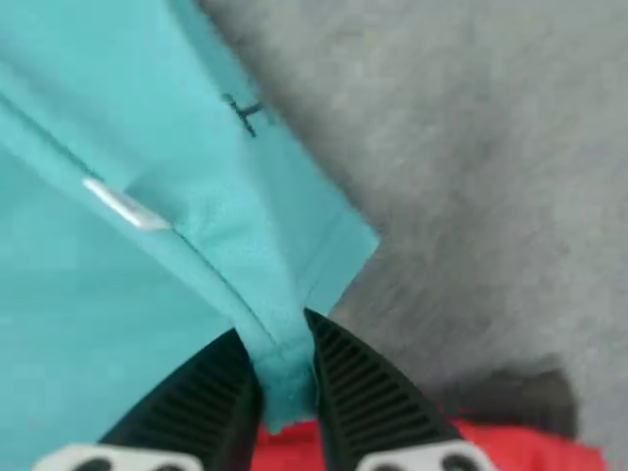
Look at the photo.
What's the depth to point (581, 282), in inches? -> 10.0 in
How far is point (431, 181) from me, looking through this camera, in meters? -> 0.217 m
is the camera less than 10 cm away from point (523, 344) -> no
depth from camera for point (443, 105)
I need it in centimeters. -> 21.2 cm
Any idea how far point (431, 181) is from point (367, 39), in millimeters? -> 71 mm
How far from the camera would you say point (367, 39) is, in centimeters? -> 19.7 cm
